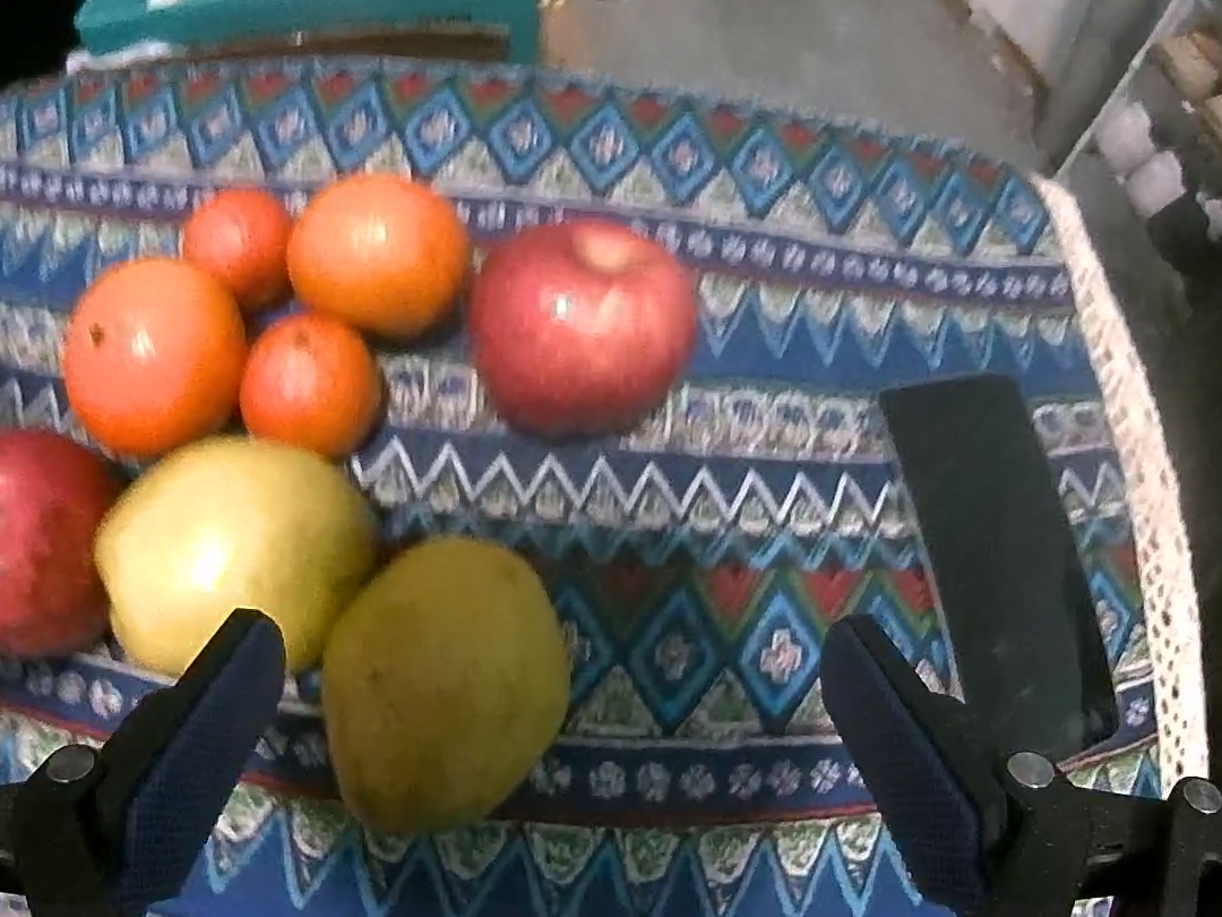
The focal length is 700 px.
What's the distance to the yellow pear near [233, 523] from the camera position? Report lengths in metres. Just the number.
0.160
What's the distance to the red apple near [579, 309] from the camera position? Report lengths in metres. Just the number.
0.194
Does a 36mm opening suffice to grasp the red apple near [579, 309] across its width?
no
